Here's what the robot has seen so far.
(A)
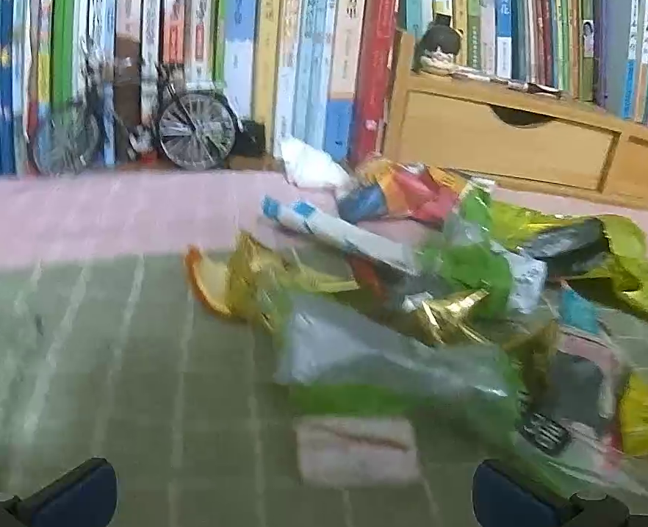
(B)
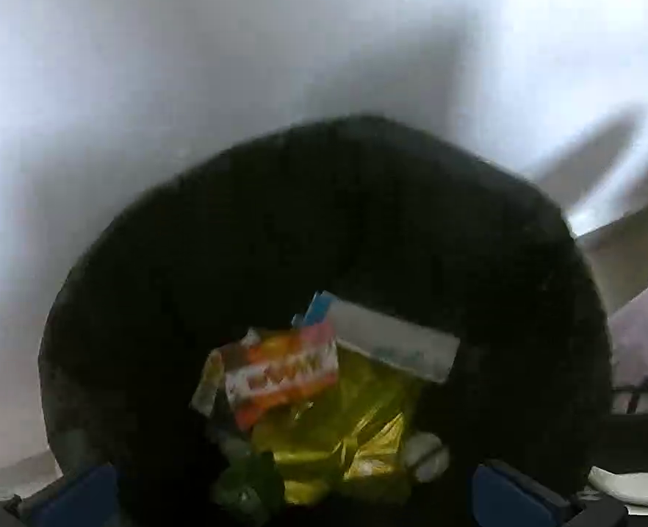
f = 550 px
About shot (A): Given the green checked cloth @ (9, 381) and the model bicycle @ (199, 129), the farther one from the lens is the model bicycle.
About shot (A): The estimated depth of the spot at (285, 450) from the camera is 19.7 centimetres.
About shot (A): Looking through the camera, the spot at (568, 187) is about 51.3 centimetres away.
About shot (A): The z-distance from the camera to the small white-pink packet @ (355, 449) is 18.6 centimetres.
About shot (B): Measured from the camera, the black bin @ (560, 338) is 29.3 centimetres away.
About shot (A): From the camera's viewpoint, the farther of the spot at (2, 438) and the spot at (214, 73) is the spot at (214, 73).
